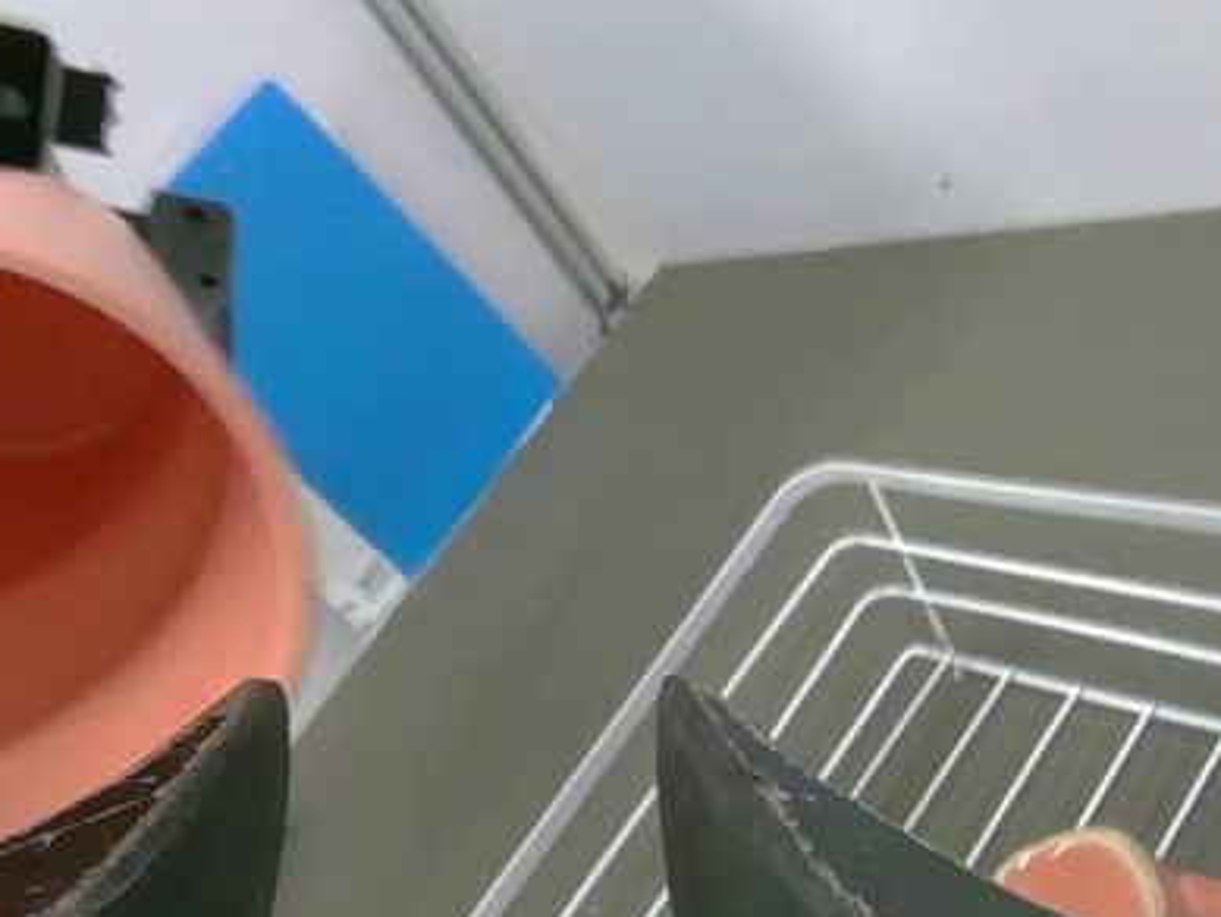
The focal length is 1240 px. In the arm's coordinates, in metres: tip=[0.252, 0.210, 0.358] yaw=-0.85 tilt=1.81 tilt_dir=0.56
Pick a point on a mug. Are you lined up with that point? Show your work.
Mug: at (1100, 877)
Going straight down, the gripper lands: below the picture
Error right in the picture ≈ 0.049 m
Error up in the picture ≈ 0.107 m
Picture right, in the arm's axes = (cos(yaw), sin(yaw)) = (cos(-0.85), sin(-0.85)) = (0.660, -0.751)
Picture up, in the arm's axes = (-sin(yaw), cos(yaw)) = (0.751, 0.660)
Move = error right × picture right + error up × picture up = 0.049 × (0.660, -0.751) + 0.107 × (0.751, 0.660) = (0.113, 0.034) m
Goal = tip + move = (0.252, 0.210) + (0.113, 0.034) = (0.365, 0.244) m
Distance to move = √(0.113² + 0.034²) = 0.118 m
Lined up (within 0.02 m)? 0.118 ≥ 0.02, so no
